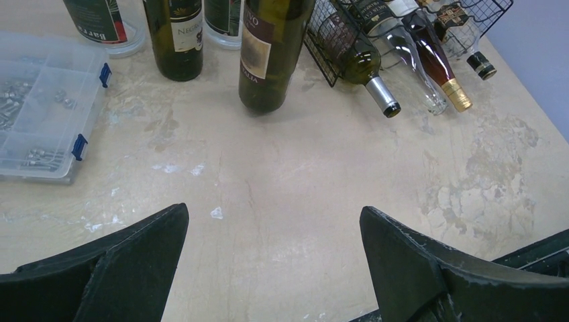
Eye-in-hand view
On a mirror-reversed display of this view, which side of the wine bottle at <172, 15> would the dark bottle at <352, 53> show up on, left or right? left
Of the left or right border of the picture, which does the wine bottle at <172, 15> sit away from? right
